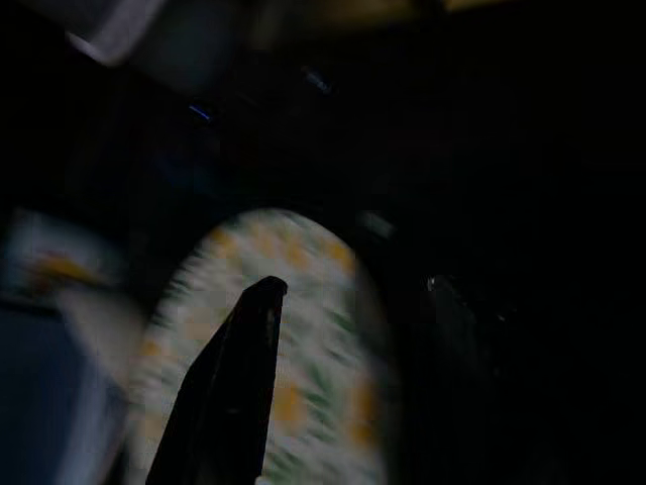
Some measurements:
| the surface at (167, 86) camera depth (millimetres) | 368 |
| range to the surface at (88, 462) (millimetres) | 270 |
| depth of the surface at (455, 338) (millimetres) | 82 |
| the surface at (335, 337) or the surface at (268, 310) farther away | surface at (335, 337) |
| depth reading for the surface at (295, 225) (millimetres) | 217 |
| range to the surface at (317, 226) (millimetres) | 208 |
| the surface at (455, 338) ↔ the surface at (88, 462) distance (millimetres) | 290 |
